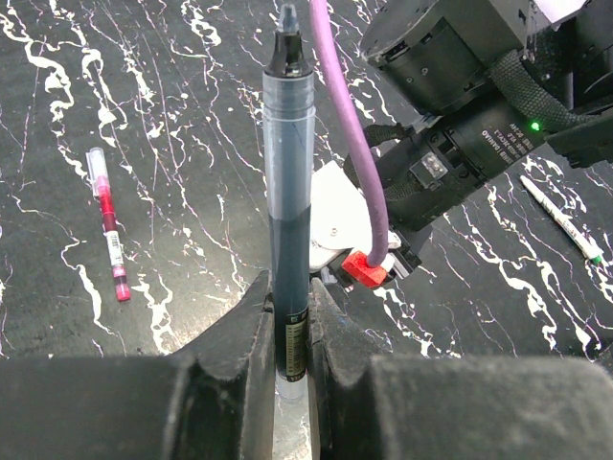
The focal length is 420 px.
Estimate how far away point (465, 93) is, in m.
0.212
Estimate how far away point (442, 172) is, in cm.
24.6
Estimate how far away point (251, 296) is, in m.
0.120
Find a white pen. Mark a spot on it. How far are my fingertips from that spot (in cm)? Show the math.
Where the fingertips would meet: at (291, 283), depth ≈ 14.9 cm
White pen: at (591, 251), depth ≈ 47.1 cm
Forward = object depth - fingertip depth = 47.1 - 14.9 = 32.2 cm
Right of the fingertips ≈ 34.0 cm
Down from the fingertips ≈ 0.2 cm
Distance = sqrt(forward^2 + right^2 + down^2) = sqrt(32.2^2 + 34.0^2 + 0.2^2) = 46.8 cm
